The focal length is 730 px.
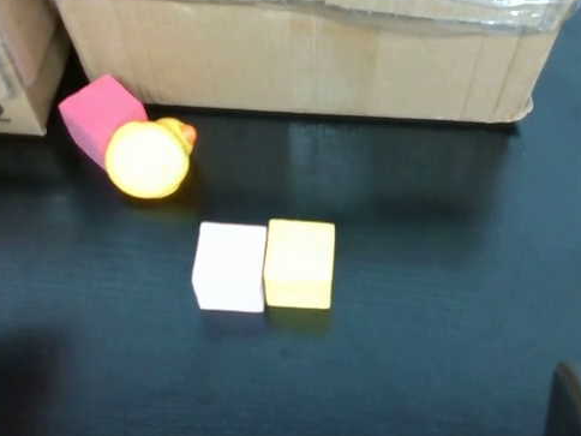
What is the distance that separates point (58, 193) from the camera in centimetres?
45.5

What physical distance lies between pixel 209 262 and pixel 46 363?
0.103 m

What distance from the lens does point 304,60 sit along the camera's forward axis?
0.441m

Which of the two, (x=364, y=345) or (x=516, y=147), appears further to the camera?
(x=516, y=147)

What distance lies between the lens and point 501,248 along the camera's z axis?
43.3cm

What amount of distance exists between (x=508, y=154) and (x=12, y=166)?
31.6cm

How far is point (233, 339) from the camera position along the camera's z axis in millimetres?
403

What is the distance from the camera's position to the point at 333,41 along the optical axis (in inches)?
16.70

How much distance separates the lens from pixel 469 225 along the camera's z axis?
1.450 feet

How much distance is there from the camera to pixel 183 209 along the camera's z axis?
450 millimetres

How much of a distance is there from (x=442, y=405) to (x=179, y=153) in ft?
0.680

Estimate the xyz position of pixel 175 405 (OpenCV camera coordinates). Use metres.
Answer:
(-0.060, 0.098, 0.383)

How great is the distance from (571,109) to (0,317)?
38.2 cm

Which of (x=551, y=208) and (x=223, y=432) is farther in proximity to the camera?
(x=551, y=208)

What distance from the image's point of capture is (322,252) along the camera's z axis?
0.391 m

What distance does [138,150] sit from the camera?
0.430 m

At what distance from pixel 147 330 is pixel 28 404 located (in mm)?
69

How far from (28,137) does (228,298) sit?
0.184 metres

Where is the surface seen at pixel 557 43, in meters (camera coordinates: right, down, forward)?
(0.193, -0.126, 0.524)

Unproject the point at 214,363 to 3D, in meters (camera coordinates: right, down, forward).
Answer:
(-0.041, 0.079, 0.395)

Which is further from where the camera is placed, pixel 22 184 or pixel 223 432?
pixel 22 184
